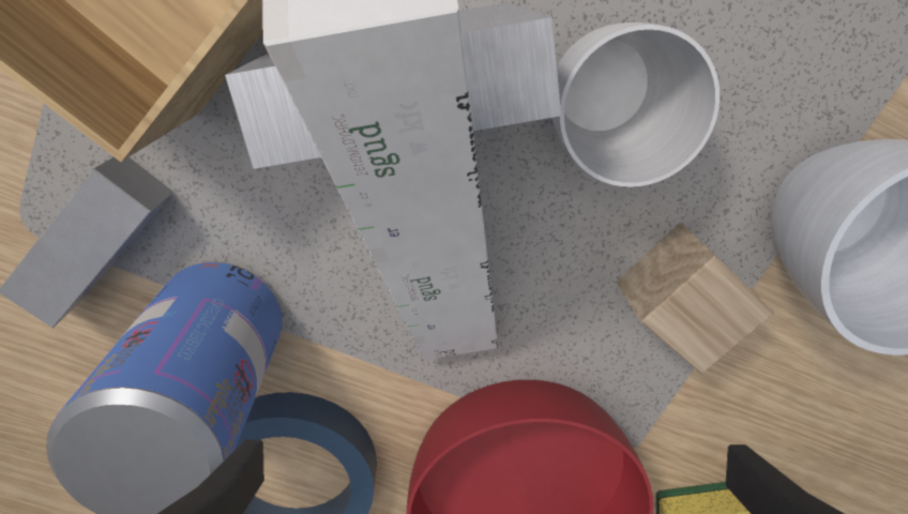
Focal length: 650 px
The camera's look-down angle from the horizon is 66°.
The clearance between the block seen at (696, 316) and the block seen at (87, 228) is 23.8 cm.
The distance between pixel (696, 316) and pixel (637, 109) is 10.5 cm.
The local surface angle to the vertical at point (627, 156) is 8°.
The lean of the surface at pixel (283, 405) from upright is 0°.
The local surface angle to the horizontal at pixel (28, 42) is 90°.
